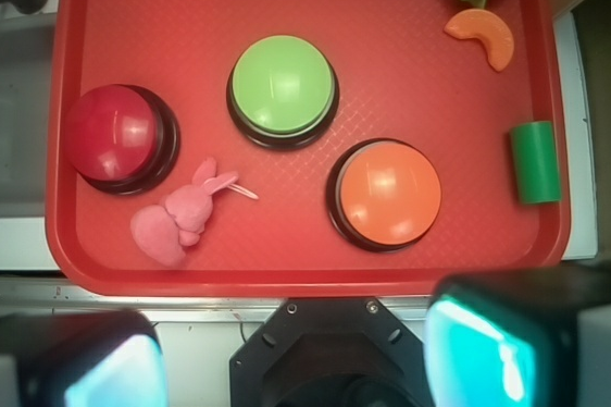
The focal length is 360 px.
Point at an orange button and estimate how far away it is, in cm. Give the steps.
Location: (386, 193)
Edges: (347, 159), (430, 225)
Span in the image = sqrt((430 - 347)^2 + (225 - 159)^2) = 106 px
Real span ≈ 7.3 cm
Distance = focal length * real span / span in the image = 360 * 7.3 / 106 = 24.8 cm
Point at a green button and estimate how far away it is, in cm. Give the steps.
Location: (283, 87)
Edges: (282, 35), (282, 146)
Span in the image = 146 - 35 = 111 px
Real span ≈ 7.9 cm
Distance = focal length * real span / span in the image = 360 * 7.9 / 111 = 25.6 cm
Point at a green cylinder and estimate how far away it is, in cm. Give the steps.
Location: (534, 161)
Edges: (529, 123), (541, 203)
Span in the image = sqrt((541 - 529)^2 + (203 - 123)^2) = 81 px
Real span ≈ 6.1 cm
Distance = focal length * real span / span in the image = 360 * 6.1 / 81 = 27.1 cm
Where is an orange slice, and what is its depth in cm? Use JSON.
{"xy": [486, 36], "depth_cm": 28.1}
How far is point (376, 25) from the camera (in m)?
0.29
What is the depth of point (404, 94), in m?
0.29
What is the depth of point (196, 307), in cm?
27.5
